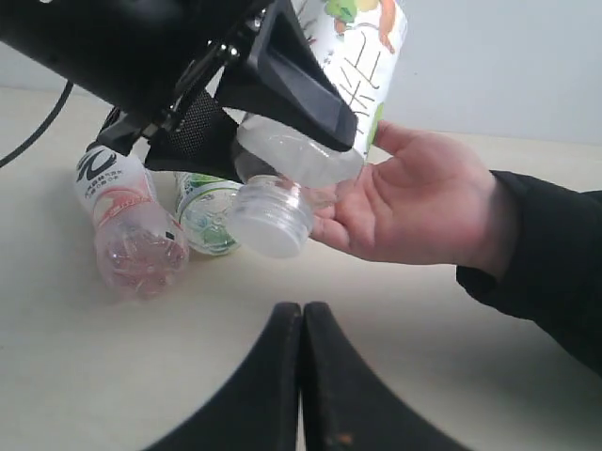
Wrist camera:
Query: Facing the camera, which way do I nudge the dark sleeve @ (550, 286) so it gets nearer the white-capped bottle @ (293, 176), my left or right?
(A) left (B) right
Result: B
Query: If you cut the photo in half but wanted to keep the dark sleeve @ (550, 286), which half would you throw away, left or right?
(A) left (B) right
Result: A
